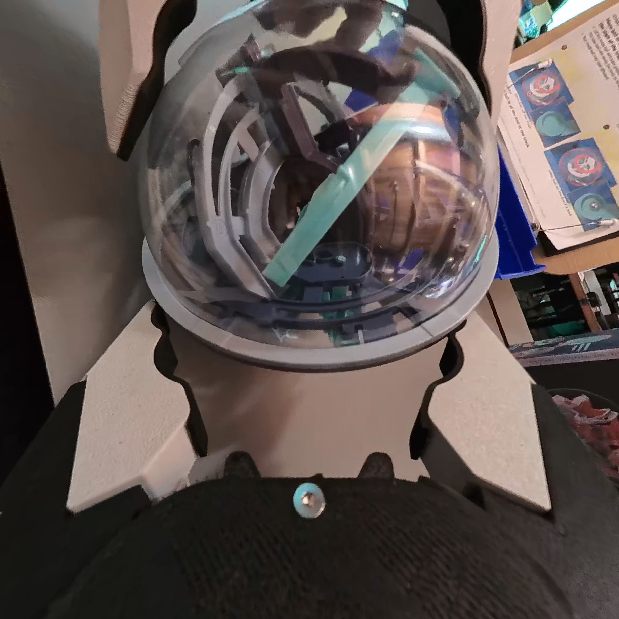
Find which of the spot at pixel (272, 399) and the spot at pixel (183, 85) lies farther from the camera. The spot at pixel (272, 399)
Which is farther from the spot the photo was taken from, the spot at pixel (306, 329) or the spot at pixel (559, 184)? The spot at pixel (559, 184)
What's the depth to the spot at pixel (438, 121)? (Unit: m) 0.083 m
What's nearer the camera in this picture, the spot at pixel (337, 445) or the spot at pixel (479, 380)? The spot at pixel (479, 380)
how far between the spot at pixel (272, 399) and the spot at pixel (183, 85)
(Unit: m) 0.169 m
